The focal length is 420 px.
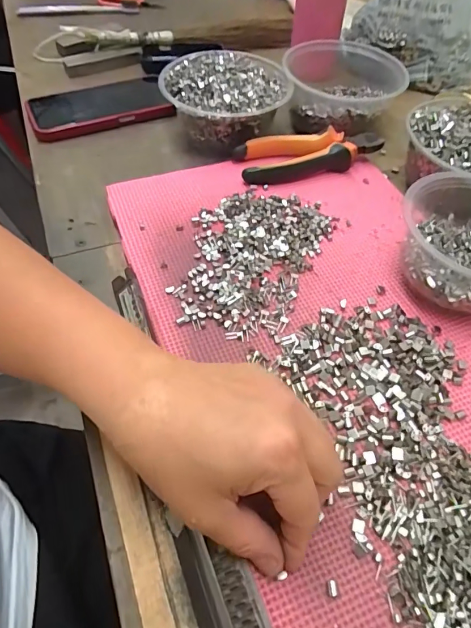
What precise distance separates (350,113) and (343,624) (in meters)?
0.436

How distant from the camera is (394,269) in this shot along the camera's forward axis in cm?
35.0

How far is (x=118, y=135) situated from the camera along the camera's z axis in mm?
476

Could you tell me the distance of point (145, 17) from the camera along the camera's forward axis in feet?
2.238

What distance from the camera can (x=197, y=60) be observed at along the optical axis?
432mm

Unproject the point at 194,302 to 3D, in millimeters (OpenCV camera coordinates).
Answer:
(-32, -9, 316)

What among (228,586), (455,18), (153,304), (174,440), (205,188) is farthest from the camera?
(455,18)

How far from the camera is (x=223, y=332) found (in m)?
0.304

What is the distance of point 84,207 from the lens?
39.7 centimetres

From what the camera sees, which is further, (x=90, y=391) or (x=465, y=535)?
(x=465, y=535)

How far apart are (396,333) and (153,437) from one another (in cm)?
20.4

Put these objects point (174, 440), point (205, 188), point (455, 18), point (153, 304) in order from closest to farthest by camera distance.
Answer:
point (174, 440) < point (153, 304) < point (205, 188) < point (455, 18)

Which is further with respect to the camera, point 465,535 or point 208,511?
point 465,535

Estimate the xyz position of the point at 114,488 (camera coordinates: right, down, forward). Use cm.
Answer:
(-7.3, 10.6, 25.3)

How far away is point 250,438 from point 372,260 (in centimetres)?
23.0

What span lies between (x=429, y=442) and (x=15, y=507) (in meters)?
0.316

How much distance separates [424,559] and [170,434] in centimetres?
15.7

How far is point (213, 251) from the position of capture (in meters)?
0.347

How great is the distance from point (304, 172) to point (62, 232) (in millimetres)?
238

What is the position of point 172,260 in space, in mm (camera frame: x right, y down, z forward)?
(-52, -44, 341)

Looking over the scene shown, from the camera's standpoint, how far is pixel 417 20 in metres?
0.518

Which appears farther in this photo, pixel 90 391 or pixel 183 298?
pixel 183 298

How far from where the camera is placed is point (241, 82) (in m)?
0.412
